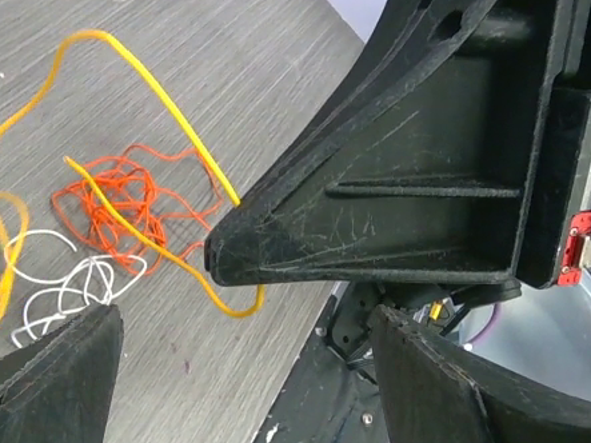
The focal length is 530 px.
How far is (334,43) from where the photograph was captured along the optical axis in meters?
0.589

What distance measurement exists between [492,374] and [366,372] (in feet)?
1.130

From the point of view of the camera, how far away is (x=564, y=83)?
0.428 feet

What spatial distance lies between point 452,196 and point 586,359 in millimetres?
629

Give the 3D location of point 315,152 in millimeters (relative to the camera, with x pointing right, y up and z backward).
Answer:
(5, 17, -130)

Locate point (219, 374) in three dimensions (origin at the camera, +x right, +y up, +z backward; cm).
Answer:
(-5.3, -10.5, -35.3)

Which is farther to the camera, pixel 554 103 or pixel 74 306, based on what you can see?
pixel 74 306

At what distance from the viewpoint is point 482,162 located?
5.69 inches

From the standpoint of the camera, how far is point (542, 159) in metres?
0.134

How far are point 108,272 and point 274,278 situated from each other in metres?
0.231

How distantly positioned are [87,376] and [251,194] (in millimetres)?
60

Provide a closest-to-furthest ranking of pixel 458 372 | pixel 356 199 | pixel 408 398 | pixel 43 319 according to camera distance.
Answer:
pixel 458 372
pixel 408 398
pixel 356 199
pixel 43 319

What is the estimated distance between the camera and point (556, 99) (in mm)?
129

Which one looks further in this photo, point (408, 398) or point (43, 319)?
point (43, 319)

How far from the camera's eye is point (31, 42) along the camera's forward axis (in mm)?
362

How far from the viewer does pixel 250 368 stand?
37.0 centimetres

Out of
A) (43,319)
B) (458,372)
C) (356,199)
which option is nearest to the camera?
(458,372)

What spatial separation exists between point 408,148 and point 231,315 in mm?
266

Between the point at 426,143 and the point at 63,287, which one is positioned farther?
the point at 63,287

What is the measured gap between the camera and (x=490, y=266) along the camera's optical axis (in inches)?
5.64

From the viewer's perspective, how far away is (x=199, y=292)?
368 mm

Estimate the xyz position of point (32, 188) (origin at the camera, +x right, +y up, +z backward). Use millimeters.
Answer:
(-167, 21, -323)

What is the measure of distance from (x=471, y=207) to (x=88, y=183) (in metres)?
0.276
